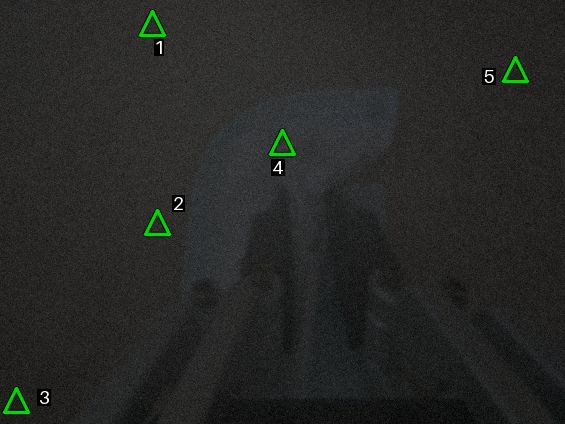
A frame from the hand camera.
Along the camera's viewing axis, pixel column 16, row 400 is 12.6 cm out.
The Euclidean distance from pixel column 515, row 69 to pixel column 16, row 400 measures 24.2 cm.
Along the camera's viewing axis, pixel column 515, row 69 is 12.3 cm out.
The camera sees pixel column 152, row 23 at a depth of 17.8 cm.
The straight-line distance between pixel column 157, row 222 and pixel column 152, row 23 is 10.3 cm.
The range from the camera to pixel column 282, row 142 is 12.3 cm.
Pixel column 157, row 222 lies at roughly 13.7 cm from the camera.
